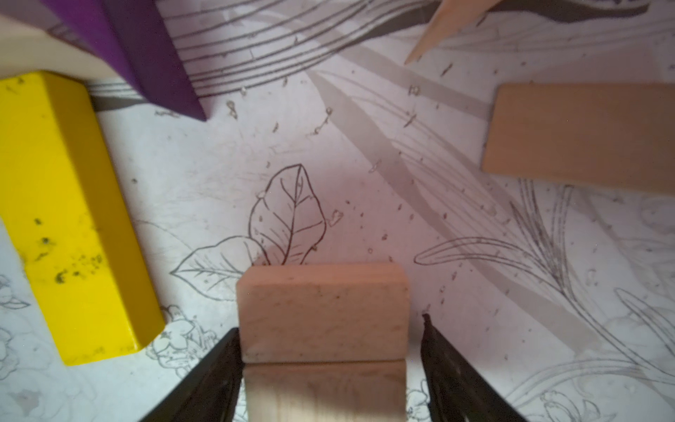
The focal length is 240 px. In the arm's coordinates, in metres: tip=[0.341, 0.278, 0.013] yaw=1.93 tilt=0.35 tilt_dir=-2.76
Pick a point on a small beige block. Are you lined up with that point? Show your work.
Small beige block: at (315, 312)
Spot straight below the gripper: (333, 341)
Gap right in the picture ≈ -0.006 m
Gap up in the picture ≈ 0.017 m
Picture right, in the arm's axes = (cos(yaw), sin(yaw)) = (cos(1.93), sin(1.93)) = (-0.352, 0.936)
Picture up, in the arm's axes = (-sin(yaw), cos(yaw)) = (-0.936, -0.352)
Move = gap right × picture right + gap up × picture up = -0.006 × (-0.352, 0.936) + 0.017 × (-0.936, -0.352) = (-0.014, -0.012) m
Goal = tip + move = (0.341, 0.278) + (-0.014, -0.012) = (0.327, 0.266) m
Distance to move = √((-0.014)² + (-0.012)²) = 0.018 m
Lined up (within 0.02 m)? 0.018 < 0.02, so yes
